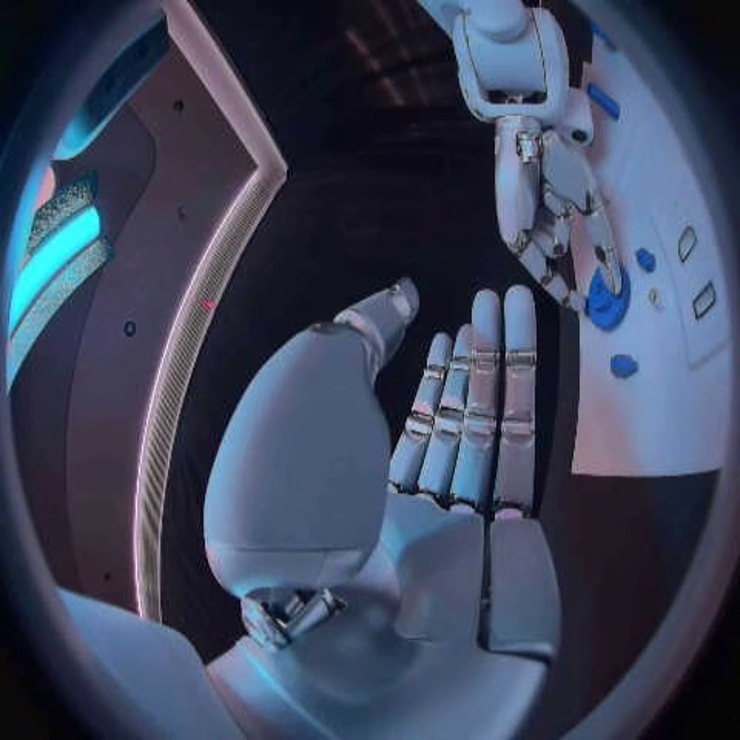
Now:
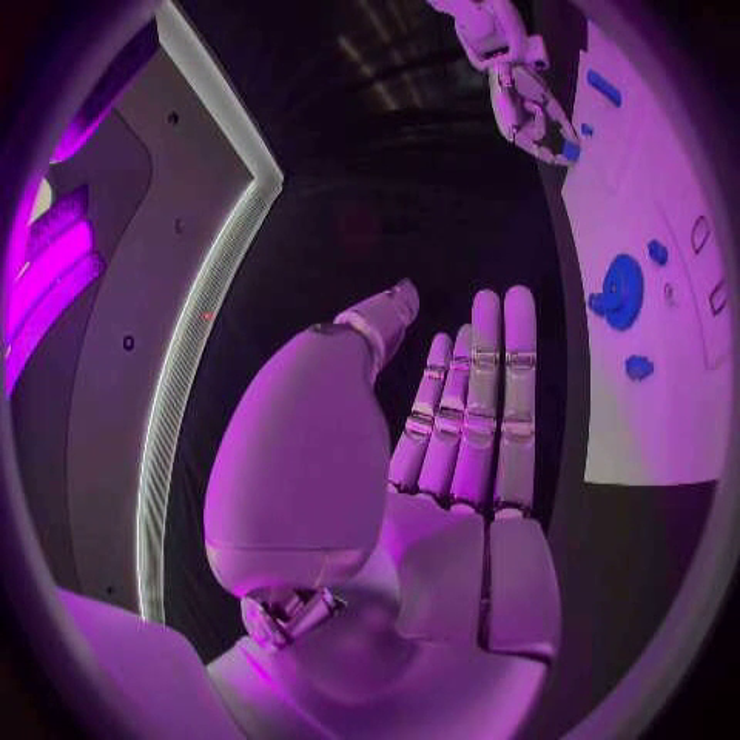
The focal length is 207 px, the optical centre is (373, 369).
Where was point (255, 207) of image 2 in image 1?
[258, 197]
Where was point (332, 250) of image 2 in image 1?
[334, 243]
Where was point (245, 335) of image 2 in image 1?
[246, 324]
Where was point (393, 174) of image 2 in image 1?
[397, 170]
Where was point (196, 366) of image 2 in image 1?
[196, 353]
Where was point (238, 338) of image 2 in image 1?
[238, 326]
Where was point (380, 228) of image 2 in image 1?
[382, 224]
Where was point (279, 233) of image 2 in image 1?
[282, 224]
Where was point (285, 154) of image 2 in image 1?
[290, 145]
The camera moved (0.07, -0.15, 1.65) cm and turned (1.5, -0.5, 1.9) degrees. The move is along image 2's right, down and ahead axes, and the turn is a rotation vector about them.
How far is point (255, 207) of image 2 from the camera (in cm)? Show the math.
Same point in image 1: (258, 197)
Lens distortion: too large to triangulate
Depth ≈ 133.0 cm
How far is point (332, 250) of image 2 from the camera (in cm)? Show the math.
Same point in image 1: (334, 243)
Lens distortion: too large to triangulate
Depth ≈ 96.8 cm
